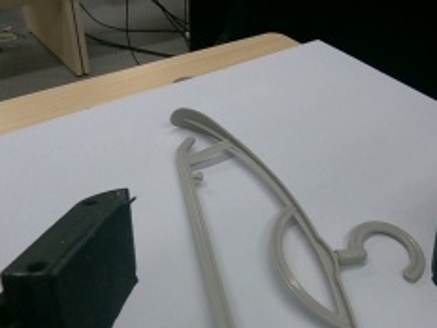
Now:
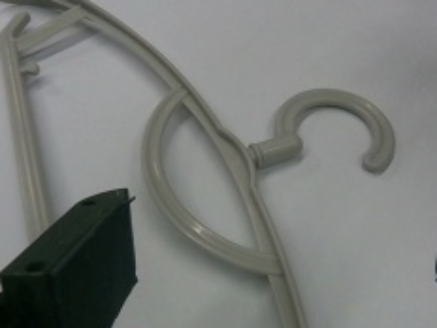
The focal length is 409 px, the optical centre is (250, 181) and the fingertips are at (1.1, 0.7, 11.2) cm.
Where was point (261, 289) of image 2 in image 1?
out of view
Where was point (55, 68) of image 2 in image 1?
[209, 176]
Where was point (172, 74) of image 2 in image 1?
[287, 195]
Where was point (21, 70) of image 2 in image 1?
[193, 176]
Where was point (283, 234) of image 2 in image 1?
[354, 308]
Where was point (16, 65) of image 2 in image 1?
[189, 171]
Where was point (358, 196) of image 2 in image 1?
[401, 295]
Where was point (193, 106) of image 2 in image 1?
[300, 219]
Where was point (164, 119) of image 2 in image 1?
[283, 225]
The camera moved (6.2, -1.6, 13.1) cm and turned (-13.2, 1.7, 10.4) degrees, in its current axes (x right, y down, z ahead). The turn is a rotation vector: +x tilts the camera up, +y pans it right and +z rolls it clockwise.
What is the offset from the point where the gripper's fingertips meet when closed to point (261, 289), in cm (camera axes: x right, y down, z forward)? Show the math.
Same point in image 1: out of view, so can't triangulate
Estimated depth ~ 17.3 cm
Right of the camera = (x - centre x) * depth / focal length = (261 - 250) * 17.3 / 409 = 0.5 cm
Down from the camera = (y - centre y) * depth / focal length = (289 - 181) * 17.3 / 409 = 4.6 cm
From the fingertips = (right, down, depth) - fingertips = (0.5, 4.6, 17.3) - (1.1, 0.7, 11.2) = (-0.6, 3.9, 6.1) cm
If I closed now, would that point be between the fingertips? no
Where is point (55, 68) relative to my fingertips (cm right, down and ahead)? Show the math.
Same point in image 1: (209, 176)
Lens distortion: small
With the camera's turn undone = (209, 176) rotated by (13.2, -1.7, -10.4) degrees = (186, 89)
Shift in x = 186 - 55 = 131 px
Pixels from centre = 186 - 250 = -64 px
Depth = (focal length * move right - pixels from centre * move ahead) / shift = (409 * 6.2 - (-64) * 13.1) / 131 = (2535.8 - (-838.4)) / 131 = 3374.2 / 131 = 25.8 cm
Right of the camera = (x - centre x) * depth / focal length = (55 - 250) * 25.8 / 409 = -12.3 cm
Down from the camera = (y - centre y) * depth / focal length = (68 - 181) * 25.8 / 409 = -7.1 cm
From the fingertips = (right, down, depth) - fingertips = (-12.3, -7.1, 25.8) - (1.1, 0.7, 11.2) = (-13.4, -7.8, 14.6) cm
If I closed now, would that point be between the fingertips? no
